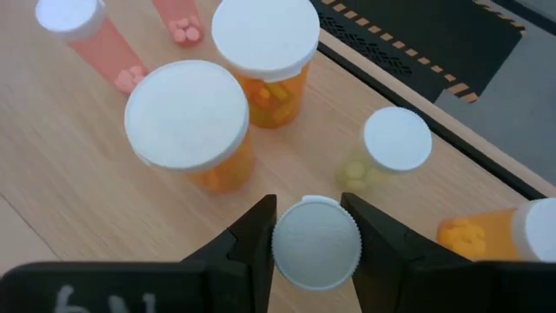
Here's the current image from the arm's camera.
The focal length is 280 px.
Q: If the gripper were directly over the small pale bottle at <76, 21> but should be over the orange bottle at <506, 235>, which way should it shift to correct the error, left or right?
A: right
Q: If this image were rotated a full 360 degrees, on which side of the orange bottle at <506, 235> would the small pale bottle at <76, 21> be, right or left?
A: left
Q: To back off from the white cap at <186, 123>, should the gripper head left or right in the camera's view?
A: right
